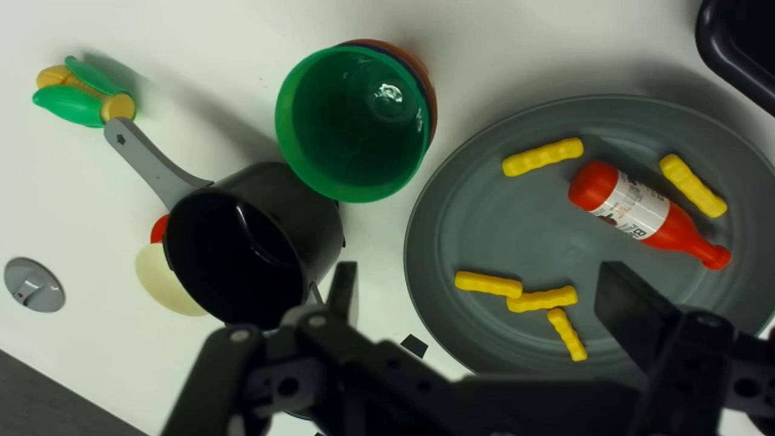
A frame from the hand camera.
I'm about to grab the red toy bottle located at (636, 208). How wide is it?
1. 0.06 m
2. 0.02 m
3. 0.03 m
3
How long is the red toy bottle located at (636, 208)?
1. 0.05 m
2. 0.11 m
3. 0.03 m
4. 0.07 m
2
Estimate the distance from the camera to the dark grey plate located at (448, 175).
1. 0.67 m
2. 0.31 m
2
